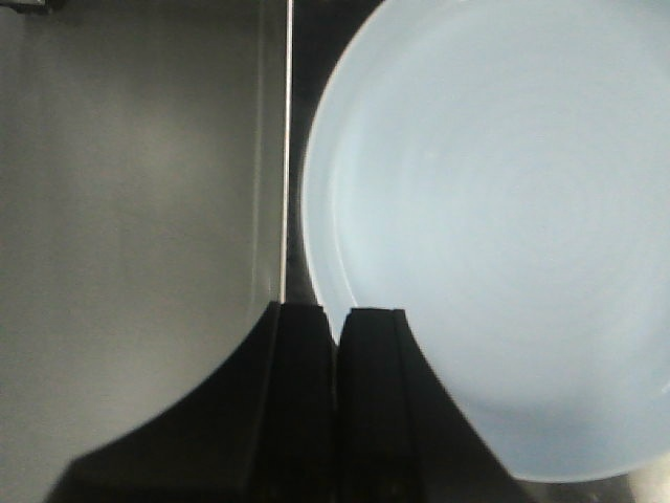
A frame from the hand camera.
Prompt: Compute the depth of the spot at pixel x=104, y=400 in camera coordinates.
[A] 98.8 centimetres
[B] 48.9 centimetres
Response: A

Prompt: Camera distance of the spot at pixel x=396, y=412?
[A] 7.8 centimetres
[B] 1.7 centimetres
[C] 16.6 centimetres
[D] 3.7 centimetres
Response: A

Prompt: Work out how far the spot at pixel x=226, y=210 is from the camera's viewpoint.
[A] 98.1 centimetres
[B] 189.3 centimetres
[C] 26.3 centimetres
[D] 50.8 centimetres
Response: A

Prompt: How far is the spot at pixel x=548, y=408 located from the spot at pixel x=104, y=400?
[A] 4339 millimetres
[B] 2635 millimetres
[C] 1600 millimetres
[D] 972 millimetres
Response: D

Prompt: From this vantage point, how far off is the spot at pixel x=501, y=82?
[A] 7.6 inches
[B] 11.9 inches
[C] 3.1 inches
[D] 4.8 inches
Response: A

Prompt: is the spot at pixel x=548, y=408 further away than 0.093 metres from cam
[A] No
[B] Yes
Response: B

